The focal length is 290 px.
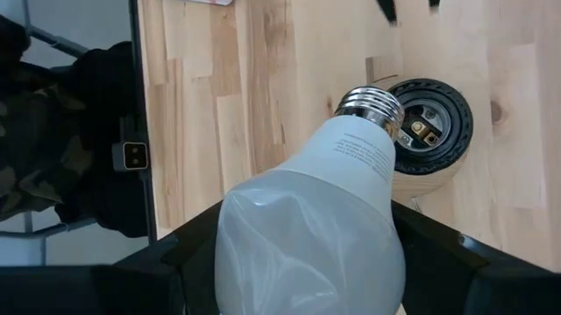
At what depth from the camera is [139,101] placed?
18.86 inches

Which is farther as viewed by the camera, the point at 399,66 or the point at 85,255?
the point at 85,255

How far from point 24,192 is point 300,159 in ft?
2.677

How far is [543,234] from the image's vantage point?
29.7 centimetres

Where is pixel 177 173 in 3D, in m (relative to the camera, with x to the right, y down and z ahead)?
(-0.170, 0.025, 0.458)

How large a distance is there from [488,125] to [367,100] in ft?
0.861

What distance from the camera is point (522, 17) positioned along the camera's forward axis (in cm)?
30.1

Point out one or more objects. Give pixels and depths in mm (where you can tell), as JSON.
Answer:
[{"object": "black socket", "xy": [428, 129]}, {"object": "lightbulb", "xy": [308, 218], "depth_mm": 73}]

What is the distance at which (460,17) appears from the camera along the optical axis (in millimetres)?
320

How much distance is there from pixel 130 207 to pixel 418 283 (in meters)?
0.833

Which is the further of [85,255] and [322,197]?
[85,255]

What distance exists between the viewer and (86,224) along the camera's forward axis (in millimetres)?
878

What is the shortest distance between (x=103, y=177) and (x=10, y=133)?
0.742 feet

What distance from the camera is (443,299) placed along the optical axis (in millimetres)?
67

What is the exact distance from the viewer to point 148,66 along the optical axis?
471mm

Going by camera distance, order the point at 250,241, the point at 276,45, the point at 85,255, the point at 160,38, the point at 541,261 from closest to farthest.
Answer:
the point at 250,241 < the point at 541,261 < the point at 276,45 < the point at 160,38 < the point at 85,255

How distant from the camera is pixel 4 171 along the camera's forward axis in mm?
600

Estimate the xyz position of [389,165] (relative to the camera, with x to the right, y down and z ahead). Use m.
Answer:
(0.041, 0.003, 0.107)
